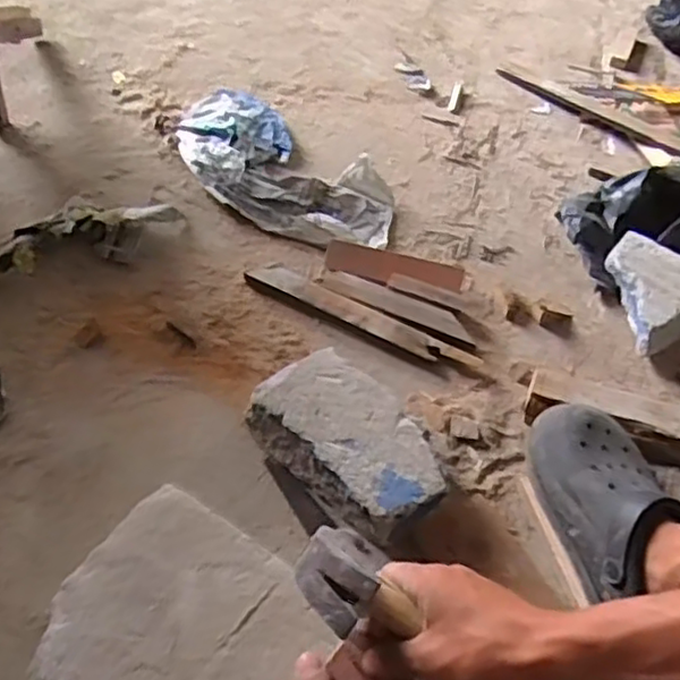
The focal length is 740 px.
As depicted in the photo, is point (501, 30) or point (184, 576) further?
point (501, 30)

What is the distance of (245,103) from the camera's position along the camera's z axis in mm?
1100

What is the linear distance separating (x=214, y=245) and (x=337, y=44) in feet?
1.570

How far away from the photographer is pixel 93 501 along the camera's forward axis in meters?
0.773

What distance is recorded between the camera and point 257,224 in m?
0.997

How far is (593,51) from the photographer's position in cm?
125.6

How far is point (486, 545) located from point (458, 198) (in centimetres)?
49.7

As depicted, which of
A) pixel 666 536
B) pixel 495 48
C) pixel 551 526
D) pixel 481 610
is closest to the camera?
pixel 481 610

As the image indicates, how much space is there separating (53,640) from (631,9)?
1349 mm

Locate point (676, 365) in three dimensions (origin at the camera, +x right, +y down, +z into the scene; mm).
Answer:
(400, 30, 881)

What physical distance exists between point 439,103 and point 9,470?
798mm

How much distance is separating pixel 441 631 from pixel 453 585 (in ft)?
0.100

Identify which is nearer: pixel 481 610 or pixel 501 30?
pixel 481 610

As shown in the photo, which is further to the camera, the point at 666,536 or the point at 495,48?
the point at 495,48

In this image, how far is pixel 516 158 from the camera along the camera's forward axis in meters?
1.082

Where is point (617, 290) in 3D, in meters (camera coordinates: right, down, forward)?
(0.347, -0.062, 0.926)

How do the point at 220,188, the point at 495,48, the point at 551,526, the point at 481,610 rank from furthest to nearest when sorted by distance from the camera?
the point at 495,48 → the point at 220,188 → the point at 551,526 → the point at 481,610

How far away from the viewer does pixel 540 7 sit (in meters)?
1.323

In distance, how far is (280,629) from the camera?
0.629 m

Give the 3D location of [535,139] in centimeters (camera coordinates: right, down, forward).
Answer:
(29.4, -30.1, 111.3)

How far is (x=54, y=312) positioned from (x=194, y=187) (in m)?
0.257

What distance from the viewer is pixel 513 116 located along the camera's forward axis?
115.0 cm

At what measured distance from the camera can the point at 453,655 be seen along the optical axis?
0.426 metres
